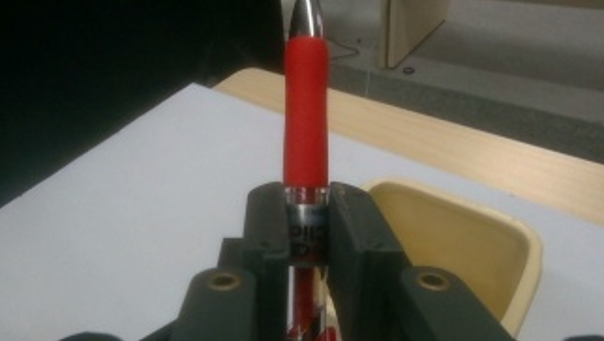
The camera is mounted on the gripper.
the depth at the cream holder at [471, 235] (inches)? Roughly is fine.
I'd say 8 inches.
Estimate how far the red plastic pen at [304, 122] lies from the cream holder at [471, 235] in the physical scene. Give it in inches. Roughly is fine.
I get 6 inches.
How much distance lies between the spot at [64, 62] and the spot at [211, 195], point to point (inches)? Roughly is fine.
My estimate is 24 inches.
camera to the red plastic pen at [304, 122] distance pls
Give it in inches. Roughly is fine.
3 inches from the camera.
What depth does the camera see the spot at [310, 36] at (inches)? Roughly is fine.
3 inches or so.
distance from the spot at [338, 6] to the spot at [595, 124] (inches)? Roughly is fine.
About 63 inches apart.
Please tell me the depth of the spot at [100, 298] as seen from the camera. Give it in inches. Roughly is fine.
Approximately 12 inches.
